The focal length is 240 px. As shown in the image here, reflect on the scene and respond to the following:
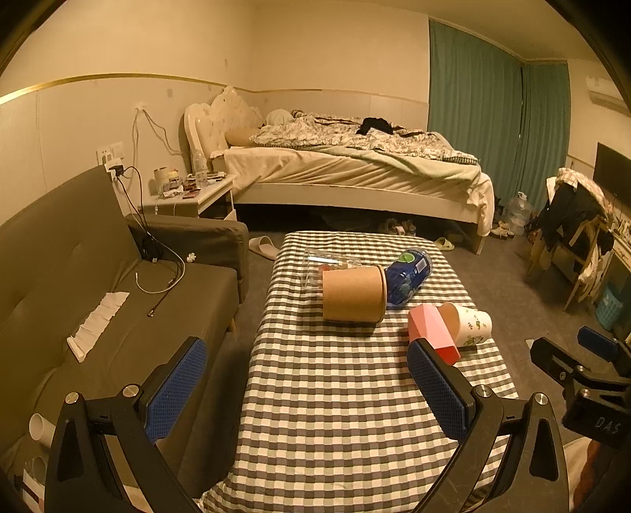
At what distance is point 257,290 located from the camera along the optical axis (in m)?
1.190

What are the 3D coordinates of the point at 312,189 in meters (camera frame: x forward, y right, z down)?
(1.419, 0.035, -0.492)

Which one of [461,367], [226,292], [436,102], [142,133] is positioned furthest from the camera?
[436,102]

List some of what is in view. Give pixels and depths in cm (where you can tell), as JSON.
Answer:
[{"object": "clear plastic cup", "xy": [327, 266]}, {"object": "checked table", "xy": [335, 414], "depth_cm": 24.7}, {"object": "blue printed cup", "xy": [407, 278], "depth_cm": 37.4}, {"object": "bed", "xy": [355, 166], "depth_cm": 133.4}, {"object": "brown paper cup", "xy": [353, 293], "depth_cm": 32.3}, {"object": "bedside table", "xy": [211, 191], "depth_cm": 108.3}]

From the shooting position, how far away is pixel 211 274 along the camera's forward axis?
0.799 metres

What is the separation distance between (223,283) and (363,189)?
1.017m

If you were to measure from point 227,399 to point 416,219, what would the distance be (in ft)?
5.578

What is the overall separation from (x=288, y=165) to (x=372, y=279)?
124.9 cm

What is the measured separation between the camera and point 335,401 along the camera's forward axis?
0.856 feet

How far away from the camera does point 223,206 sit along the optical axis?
4.488ft

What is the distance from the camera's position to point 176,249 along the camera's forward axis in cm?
85.1

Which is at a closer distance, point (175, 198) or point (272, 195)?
point (175, 198)

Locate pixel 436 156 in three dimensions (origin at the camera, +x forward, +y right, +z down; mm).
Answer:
(1276, 834, -732)

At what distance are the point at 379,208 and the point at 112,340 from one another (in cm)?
149.9

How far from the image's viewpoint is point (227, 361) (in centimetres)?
84.7

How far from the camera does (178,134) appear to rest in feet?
3.912

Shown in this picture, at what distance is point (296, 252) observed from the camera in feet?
1.726

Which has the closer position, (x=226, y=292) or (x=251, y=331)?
(x=226, y=292)
